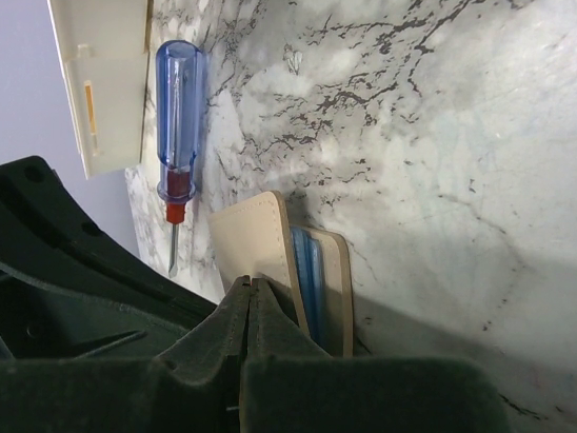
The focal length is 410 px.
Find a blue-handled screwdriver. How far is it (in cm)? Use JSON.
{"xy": [177, 115], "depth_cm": 21.1}
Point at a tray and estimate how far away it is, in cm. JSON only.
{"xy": [106, 73], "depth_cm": 31.7}
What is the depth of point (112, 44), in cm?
29.4
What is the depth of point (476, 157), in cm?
7.5
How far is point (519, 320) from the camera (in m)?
0.073
